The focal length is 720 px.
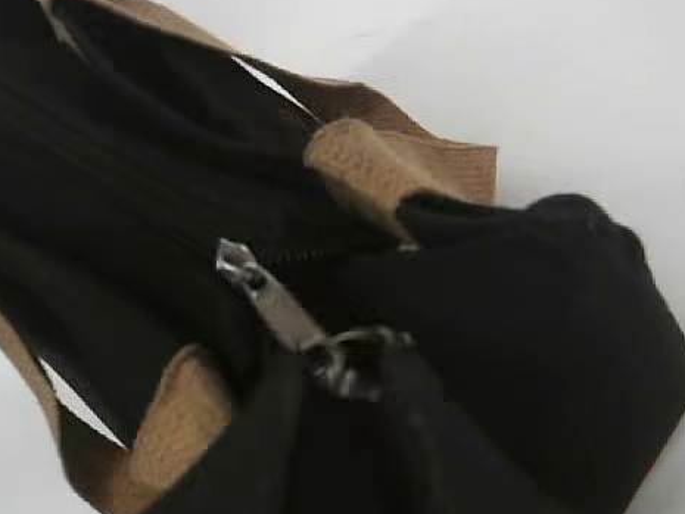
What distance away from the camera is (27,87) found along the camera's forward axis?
184 mm

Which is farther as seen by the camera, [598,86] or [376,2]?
[376,2]

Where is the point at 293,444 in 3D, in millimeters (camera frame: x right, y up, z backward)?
(-6, -24, -93)

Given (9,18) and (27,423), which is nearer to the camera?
(9,18)

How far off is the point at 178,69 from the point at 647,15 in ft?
0.715

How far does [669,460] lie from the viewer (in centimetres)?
25.5

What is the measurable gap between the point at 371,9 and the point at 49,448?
27.1 centimetres

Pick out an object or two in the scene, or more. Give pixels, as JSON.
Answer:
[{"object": "zipper", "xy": [267, 296]}]

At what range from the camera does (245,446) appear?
87 millimetres

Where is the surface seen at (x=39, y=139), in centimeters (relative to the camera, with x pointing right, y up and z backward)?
(-7.4, 2.9, -17.8)

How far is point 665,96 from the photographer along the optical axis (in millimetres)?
299

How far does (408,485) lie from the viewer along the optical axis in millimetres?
89

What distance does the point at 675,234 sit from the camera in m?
0.280

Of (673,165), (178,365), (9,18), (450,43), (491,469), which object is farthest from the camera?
(450,43)

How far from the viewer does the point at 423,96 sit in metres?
0.343

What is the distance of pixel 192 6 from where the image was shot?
0.423 m

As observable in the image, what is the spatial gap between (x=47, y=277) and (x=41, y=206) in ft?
0.058

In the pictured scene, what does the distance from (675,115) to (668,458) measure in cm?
13.7
